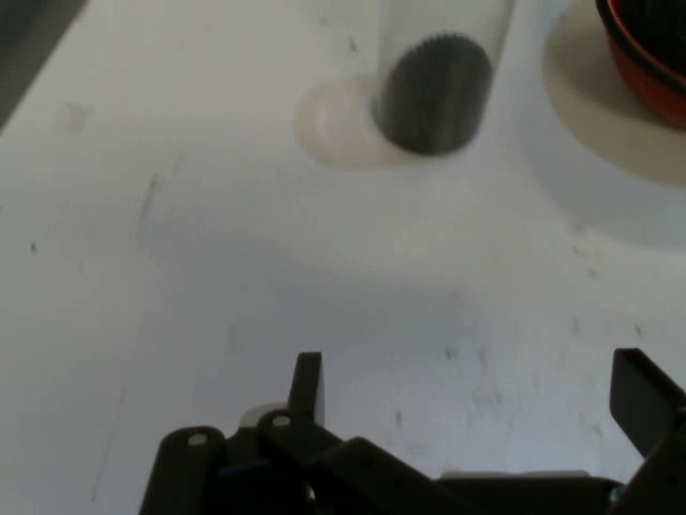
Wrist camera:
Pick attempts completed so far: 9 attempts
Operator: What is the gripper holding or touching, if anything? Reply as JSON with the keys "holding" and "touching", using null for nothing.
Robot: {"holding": null, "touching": null}
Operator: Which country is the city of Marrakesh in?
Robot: Marrakesh is in Morocco.
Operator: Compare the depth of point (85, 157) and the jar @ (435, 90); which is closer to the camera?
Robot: The jar @ (435, 90)
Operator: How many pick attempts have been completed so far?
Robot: So far, 9 attempts have been completed.
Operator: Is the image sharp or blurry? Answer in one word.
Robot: Blurry
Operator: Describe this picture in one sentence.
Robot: A black gripper is open over a scuffed white surface, with a clear container that looks dark at one end and part of a red container with a black rim near the top.
